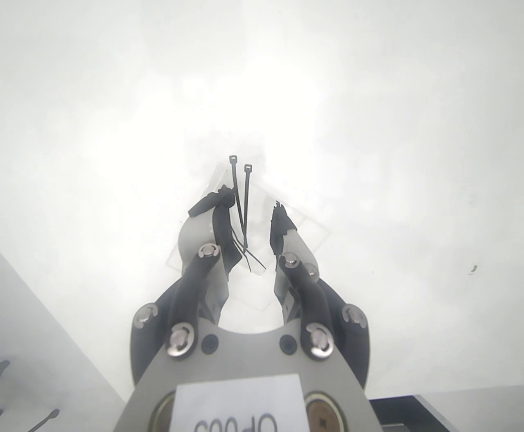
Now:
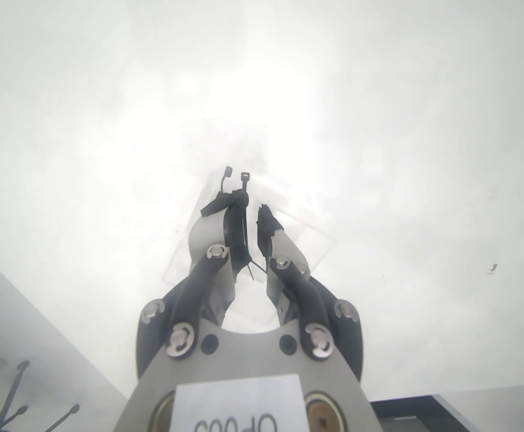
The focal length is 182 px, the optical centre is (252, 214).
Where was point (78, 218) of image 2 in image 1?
[86, 205]
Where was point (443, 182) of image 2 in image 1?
[429, 185]
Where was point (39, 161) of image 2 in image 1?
[54, 148]
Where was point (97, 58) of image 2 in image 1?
[119, 56]
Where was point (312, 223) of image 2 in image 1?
[309, 219]
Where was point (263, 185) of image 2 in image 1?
[265, 180]
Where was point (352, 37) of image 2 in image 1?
[350, 51]
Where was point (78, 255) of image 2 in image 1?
[82, 241]
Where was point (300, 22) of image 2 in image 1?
[305, 36]
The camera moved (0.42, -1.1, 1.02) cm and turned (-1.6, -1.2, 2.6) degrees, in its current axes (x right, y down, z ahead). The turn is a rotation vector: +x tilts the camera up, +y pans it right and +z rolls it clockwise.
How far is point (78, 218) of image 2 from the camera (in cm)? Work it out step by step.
Match in image 1: (86, 205)
Lens distortion: small
With the camera's turn undone = (86, 205) rotated by (1.6, 1.2, -2.6) degrees = (92, 207)
Parallax in x = 92 − 78 = 14 px
Pixels from centre = 92 − 252 = -160 px
Depth = (focal length × move right − pixels from centre × move ahead) / parallax = (182 × 0.42 − (-160) × 1.02) / 14 = (76.44 − (-163.2)) / 14 = 239.64 / 14 = 17.1 cm
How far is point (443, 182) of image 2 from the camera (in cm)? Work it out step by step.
Match in image 1: (429, 185)
Lens distortion: small
With the camera's turn undone = (429, 185) rotated by (1.6, 1.2, -2.6) degrees = (436, 171)
Parallax in y = 171 − 182 = -11 px
Pixels from centre = 171 − 214 = -43 px
Depth = (focal length × move down − pixels from centre × move ahead) / parallax = (182 × (-1.1) − (-43) × 1.02) / (-11) = (-200.2 − (-43.86)) / (-11) = -156.34 / (-11) = 14.2 cm
